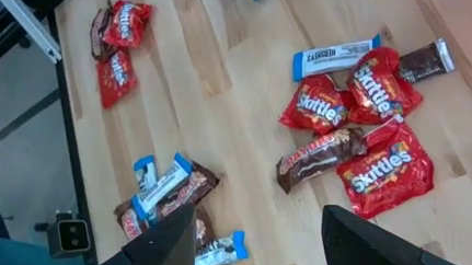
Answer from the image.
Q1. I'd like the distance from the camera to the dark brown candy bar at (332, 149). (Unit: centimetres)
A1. 34.4 centimetres

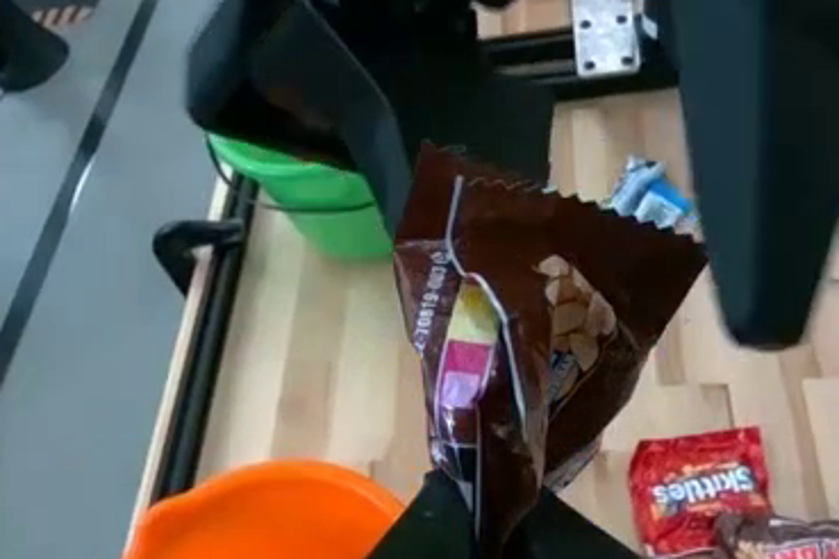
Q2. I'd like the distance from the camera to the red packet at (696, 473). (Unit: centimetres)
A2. 43.8 centimetres

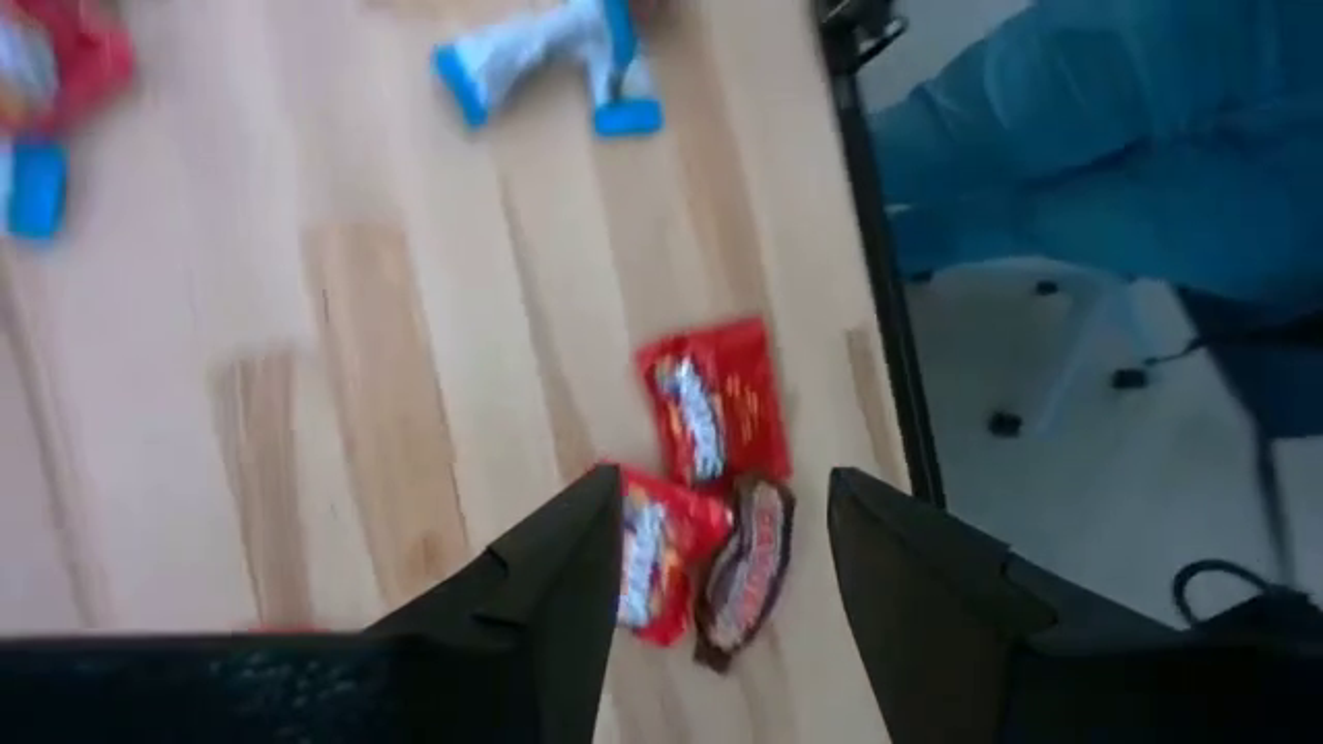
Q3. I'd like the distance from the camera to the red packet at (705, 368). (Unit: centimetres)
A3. 32.5 centimetres

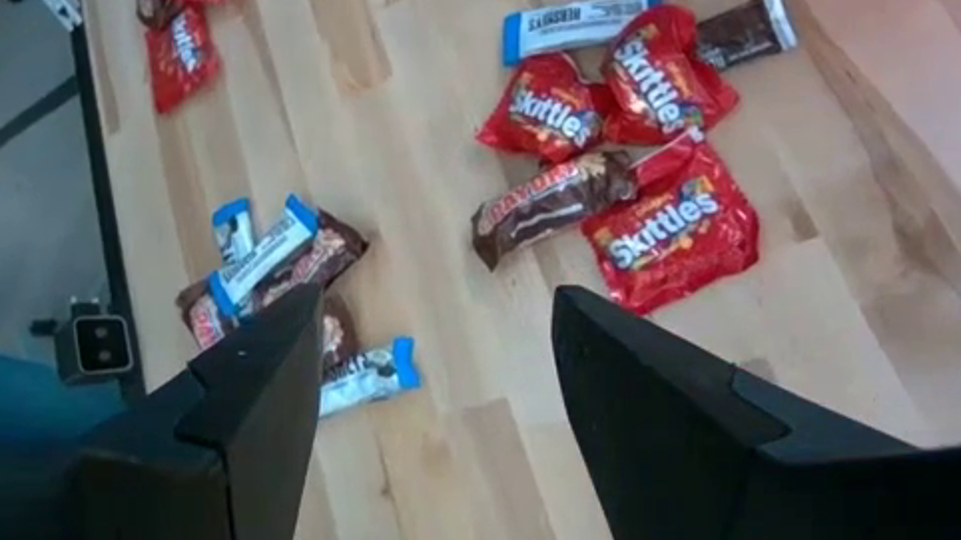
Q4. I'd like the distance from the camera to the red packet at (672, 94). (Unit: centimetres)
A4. 32.1 centimetres

